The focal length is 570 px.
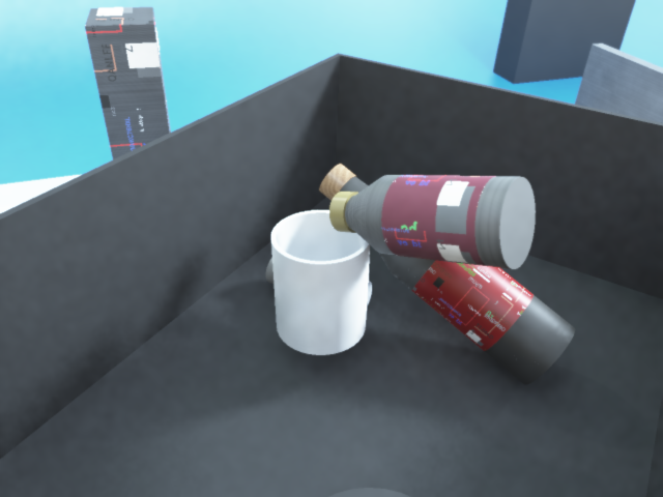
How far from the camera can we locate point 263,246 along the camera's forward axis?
0.604m

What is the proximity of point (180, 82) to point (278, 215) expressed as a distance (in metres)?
2.403

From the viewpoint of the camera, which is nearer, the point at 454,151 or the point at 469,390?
the point at 469,390

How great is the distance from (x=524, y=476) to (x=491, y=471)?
0.023m

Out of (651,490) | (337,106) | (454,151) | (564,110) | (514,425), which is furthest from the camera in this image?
(337,106)

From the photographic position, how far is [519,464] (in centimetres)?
40.2

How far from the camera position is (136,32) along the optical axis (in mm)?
572

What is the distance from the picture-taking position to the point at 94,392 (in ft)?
1.445

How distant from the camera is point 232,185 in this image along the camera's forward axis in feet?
1.707

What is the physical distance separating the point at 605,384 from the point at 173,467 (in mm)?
343

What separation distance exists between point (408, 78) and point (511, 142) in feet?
0.402

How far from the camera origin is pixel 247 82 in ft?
9.218

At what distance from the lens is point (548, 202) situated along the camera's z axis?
0.569m

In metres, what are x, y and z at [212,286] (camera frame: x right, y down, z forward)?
(-0.114, 0.036, 0.546)

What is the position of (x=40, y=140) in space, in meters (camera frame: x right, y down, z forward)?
(-1.130, -0.421, 2.209)

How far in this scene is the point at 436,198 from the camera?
1.134 feet

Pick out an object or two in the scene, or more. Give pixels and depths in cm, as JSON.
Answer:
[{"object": "box", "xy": [128, 76], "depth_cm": 59.5}, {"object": "mug", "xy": [319, 288], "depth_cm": 39.8}, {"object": "bottle", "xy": [478, 302], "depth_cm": 43.5}]

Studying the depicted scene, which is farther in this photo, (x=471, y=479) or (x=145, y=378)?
(x=145, y=378)
